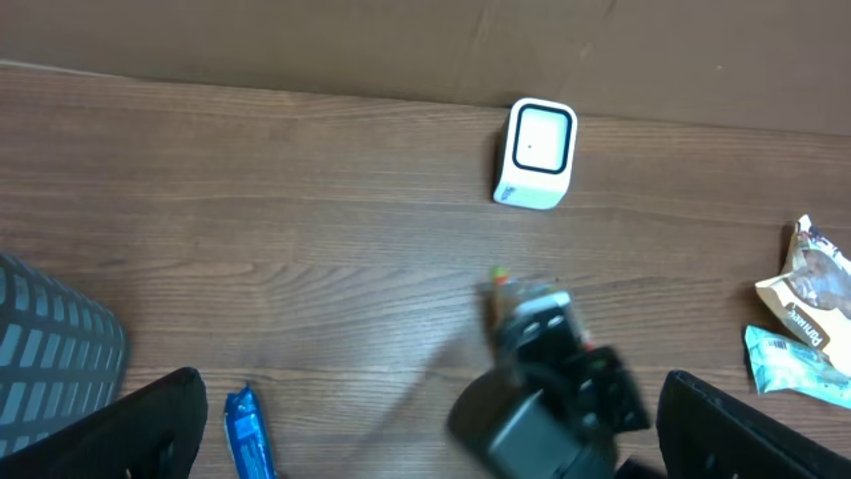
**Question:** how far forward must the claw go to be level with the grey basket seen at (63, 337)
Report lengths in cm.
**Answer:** 19.3 centimetres

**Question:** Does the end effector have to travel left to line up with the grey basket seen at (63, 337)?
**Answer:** yes

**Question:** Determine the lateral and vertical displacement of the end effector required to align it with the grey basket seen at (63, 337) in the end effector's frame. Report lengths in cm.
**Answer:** left: 28.4 centimetres, down: 14.1 centimetres

